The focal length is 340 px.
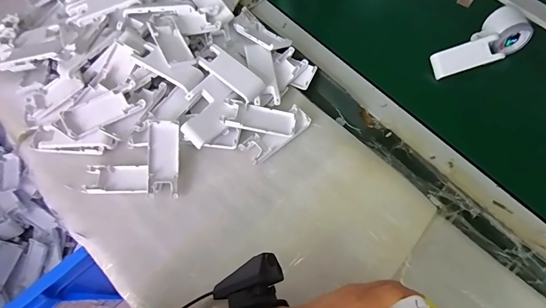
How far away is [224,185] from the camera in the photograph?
1.528 feet

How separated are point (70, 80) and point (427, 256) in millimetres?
541

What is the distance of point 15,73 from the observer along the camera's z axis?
0.569 m

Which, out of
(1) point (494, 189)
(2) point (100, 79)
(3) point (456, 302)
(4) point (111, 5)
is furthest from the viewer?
(4) point (111, 5)

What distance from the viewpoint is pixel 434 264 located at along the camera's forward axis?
0.389 meters

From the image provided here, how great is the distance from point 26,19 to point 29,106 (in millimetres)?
182

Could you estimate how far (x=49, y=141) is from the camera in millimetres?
516

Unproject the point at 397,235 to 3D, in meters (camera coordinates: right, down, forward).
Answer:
(0.158, 0.103, 0.401)

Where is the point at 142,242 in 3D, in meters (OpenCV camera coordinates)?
(-0.165, 0.116, 0.453)

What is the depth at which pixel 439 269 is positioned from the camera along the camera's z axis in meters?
0.387

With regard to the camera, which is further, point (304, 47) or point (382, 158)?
point (304, 47)

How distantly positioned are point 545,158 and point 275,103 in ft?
1.726

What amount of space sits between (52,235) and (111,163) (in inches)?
12.07

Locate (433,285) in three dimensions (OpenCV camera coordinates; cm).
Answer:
(19.6, 16.0, 38.1)

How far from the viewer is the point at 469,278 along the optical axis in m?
0.377

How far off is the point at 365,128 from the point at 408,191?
0.115 metres

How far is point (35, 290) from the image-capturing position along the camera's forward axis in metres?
0.488

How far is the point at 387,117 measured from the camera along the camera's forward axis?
493 millimetres

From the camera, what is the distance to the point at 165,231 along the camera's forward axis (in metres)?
0.455

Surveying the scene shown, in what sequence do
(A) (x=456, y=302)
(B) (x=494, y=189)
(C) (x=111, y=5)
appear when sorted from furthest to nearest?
(C) (x=111, y=5) > (B) (x=494, y=189) > (A) (x=456, y=302)

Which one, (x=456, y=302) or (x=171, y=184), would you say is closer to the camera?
(x=456, y=302)

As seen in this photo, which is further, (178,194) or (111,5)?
(111,5)

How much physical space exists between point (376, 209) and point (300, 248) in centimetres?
10.9
